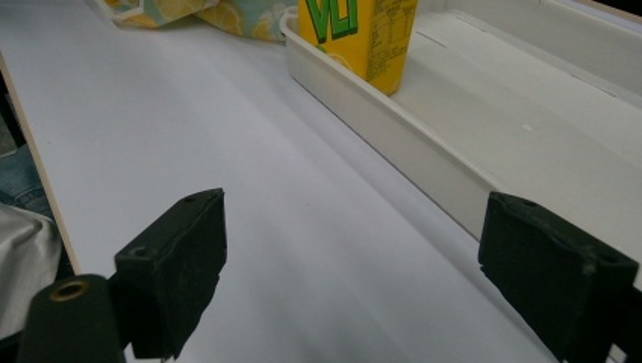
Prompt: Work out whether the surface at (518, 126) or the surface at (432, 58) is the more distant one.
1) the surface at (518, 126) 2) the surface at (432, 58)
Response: 2

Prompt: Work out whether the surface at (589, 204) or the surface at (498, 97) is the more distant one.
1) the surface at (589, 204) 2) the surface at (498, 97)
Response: 2

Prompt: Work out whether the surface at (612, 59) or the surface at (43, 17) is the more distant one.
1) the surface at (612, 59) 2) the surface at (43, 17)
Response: 2

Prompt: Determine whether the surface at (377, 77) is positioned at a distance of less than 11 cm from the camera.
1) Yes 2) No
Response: 2

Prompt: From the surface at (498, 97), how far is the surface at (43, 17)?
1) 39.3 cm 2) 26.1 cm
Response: 1

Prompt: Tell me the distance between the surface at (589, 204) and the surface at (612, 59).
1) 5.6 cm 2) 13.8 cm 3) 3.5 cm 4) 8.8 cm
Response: 2

